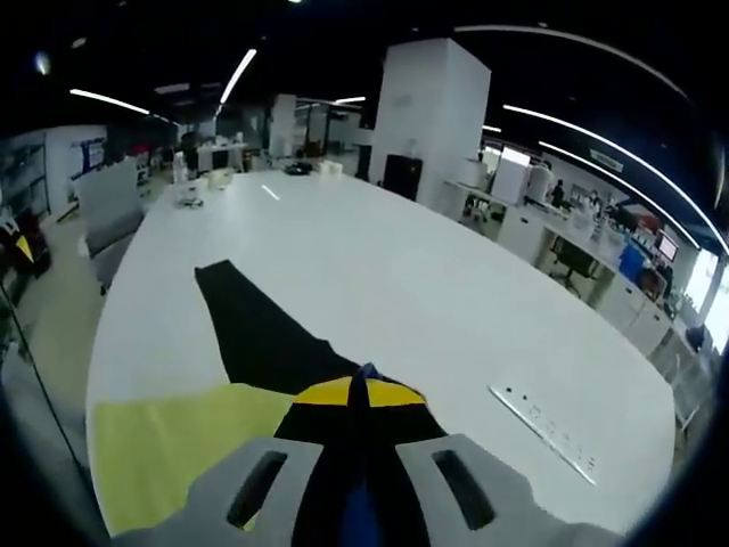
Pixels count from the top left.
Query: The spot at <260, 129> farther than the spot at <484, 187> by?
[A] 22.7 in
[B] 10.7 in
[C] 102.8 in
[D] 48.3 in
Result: C
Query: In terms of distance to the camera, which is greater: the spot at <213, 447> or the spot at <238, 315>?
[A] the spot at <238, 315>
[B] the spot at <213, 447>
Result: A
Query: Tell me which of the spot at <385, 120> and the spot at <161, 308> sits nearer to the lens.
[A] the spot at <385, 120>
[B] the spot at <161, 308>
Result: B
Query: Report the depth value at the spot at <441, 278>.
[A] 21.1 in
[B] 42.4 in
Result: A
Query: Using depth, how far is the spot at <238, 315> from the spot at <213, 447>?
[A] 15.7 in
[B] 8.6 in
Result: B
